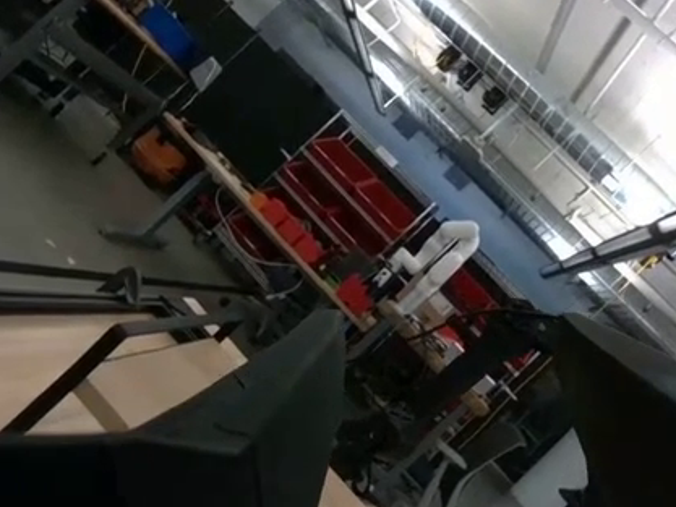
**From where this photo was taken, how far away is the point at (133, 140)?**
13.5 feet

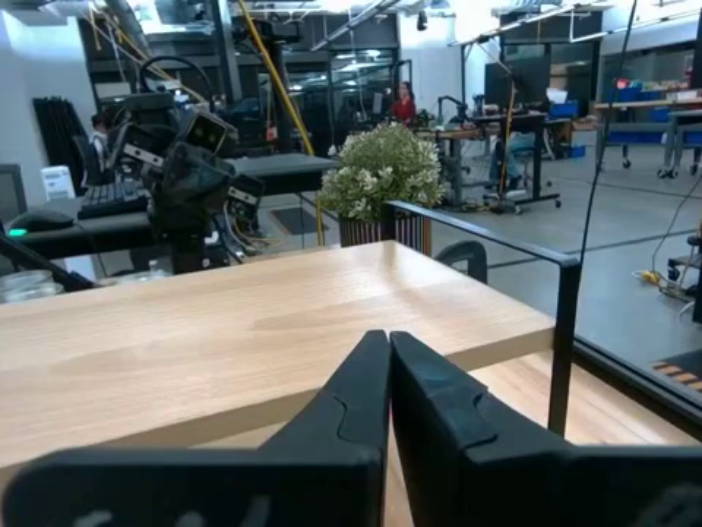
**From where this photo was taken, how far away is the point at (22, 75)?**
14.4 feet

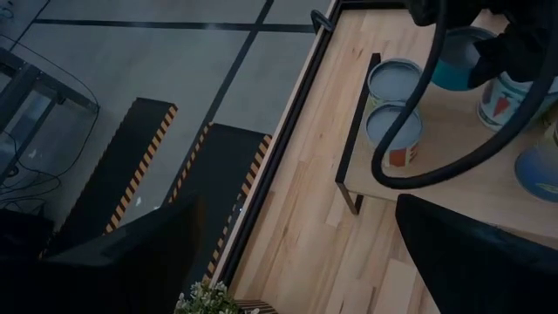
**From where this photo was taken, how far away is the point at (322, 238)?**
1.7 feet

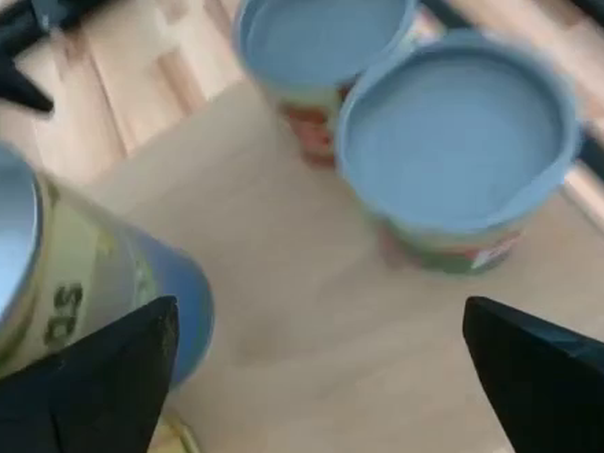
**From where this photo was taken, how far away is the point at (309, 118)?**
0.5 feet

